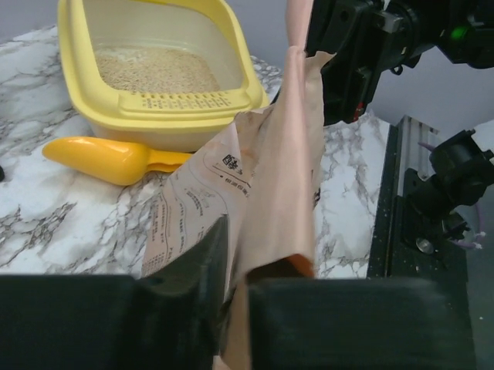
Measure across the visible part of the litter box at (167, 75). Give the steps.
Actual size ≈ 26.3 cm
Endpoints: (64, 75), (255, 75)
Size in pixels = 255 − 64 = 191 px
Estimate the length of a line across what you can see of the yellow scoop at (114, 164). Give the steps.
Actual size ≈ 5.1 cm
Endpoints: (112, 182), (118, 142)
Size in pixels = √((118 − 112)² + (182 − 142)²) = 40 px
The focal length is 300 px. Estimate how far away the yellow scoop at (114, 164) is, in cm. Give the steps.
Depth = focal length × actual size / size in pixels = 300 × 5.1 / 40 = 38.2 cm
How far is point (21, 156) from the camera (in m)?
0.39
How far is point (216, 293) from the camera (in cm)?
10.7
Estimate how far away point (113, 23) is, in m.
0.57
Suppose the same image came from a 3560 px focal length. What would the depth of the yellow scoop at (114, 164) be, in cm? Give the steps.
Depth = focal length × actual size / size in pixels = 3560 × 5.1 / 40 = 453.9 cm
